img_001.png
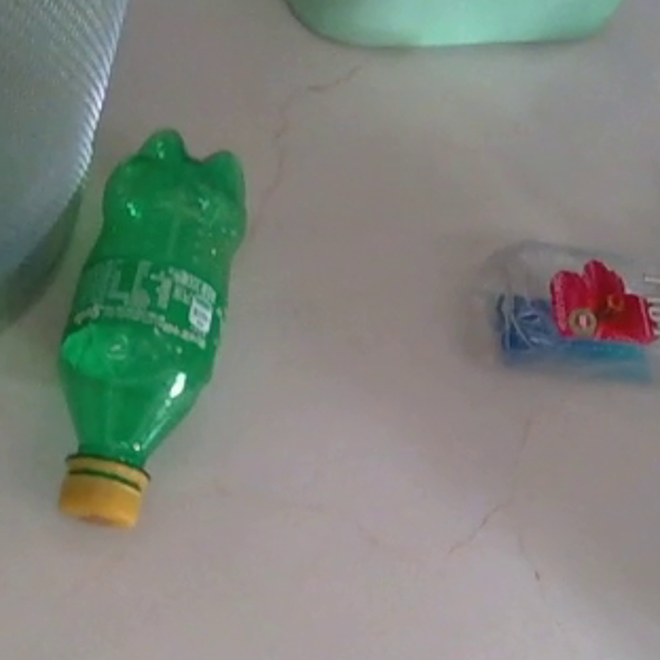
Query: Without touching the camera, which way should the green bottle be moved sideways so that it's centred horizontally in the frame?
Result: right
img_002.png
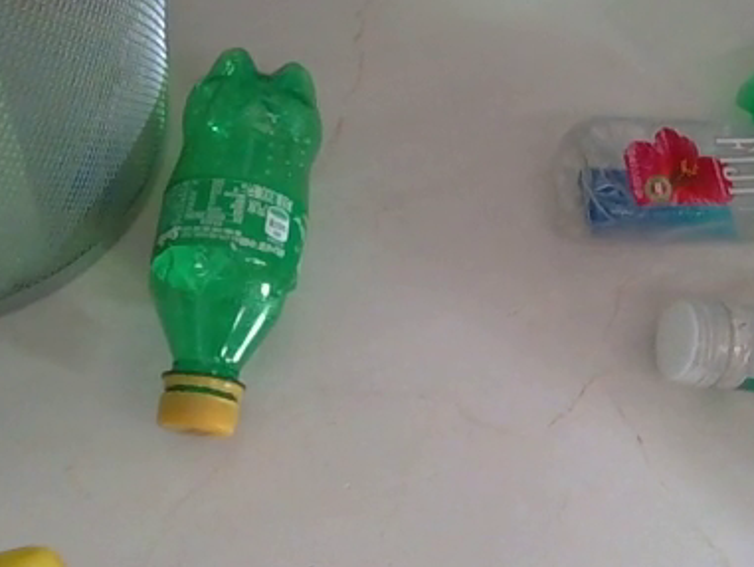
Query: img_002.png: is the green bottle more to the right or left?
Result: left
